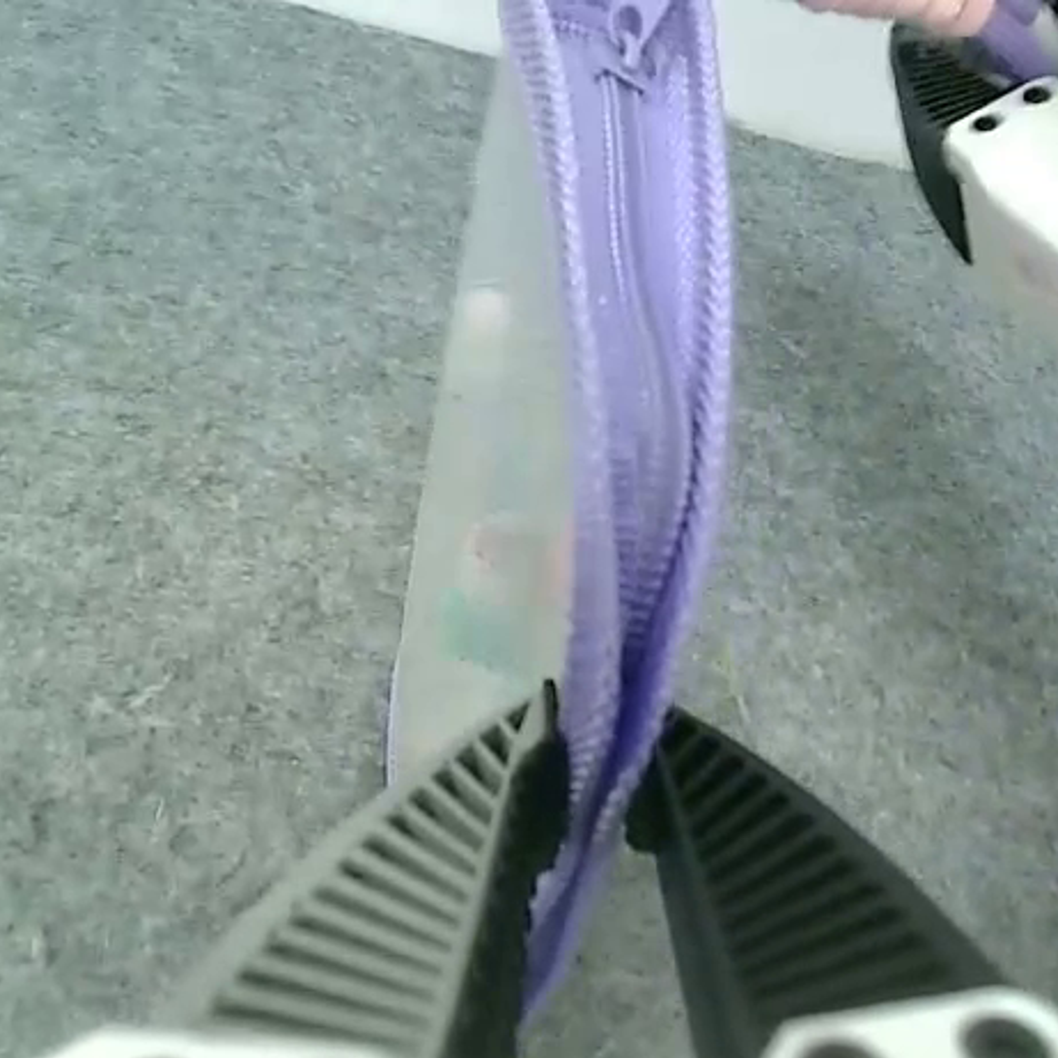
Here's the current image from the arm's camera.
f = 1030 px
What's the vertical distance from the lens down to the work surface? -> 11.6 inches
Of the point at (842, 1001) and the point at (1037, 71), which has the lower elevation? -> the point at (1037, 71)
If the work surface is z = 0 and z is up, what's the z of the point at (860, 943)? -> 8.6 inches
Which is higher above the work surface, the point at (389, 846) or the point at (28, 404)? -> the point at (389, 846)
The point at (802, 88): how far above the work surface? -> 0.9 inches
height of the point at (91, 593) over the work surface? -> 0.0 inches
